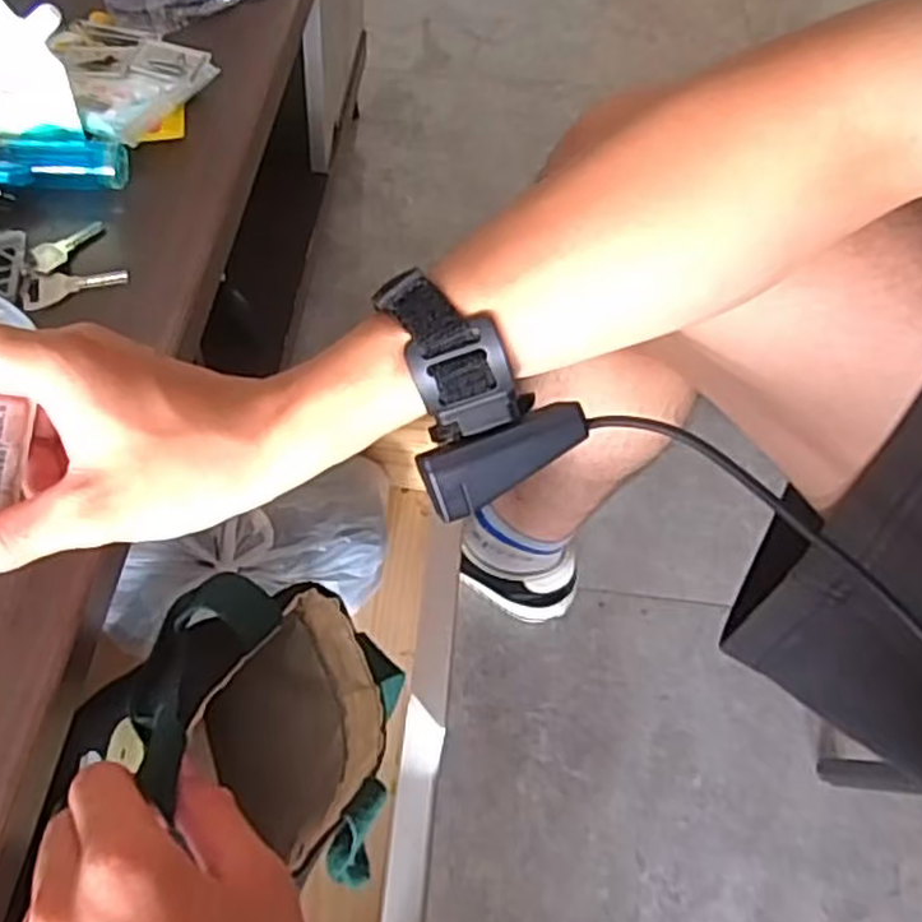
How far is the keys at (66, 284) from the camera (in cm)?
50.6
